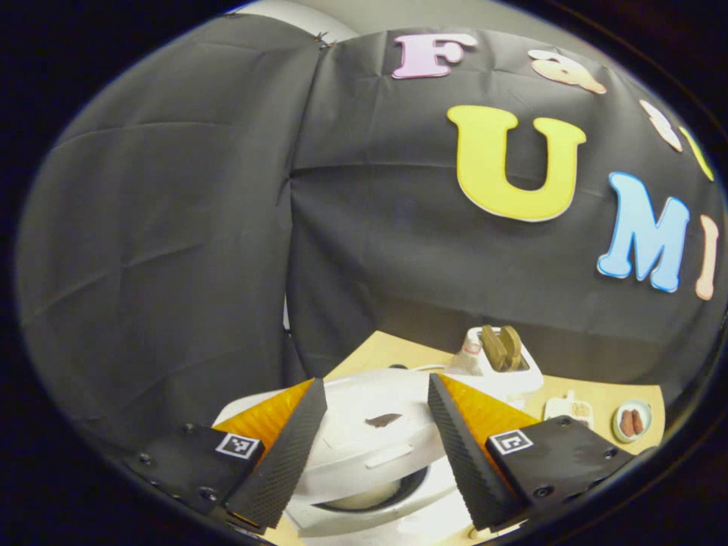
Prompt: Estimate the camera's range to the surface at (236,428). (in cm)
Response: 7.9 centimetres

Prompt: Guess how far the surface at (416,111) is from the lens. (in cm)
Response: 55.6 centimetres

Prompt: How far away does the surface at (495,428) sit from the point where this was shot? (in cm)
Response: 7.6 centimetres

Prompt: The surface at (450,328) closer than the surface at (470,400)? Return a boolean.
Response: false

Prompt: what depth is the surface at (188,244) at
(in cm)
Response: 54.1 centimetres

